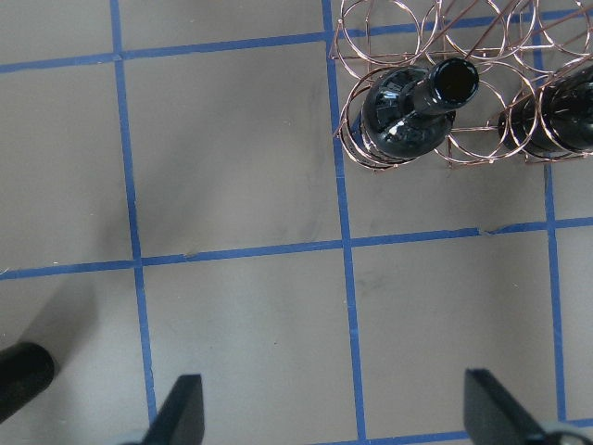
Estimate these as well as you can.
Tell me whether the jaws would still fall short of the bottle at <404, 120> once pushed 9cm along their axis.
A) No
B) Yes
B
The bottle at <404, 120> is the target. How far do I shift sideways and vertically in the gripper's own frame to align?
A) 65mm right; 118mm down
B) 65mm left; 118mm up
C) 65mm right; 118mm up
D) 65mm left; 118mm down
C
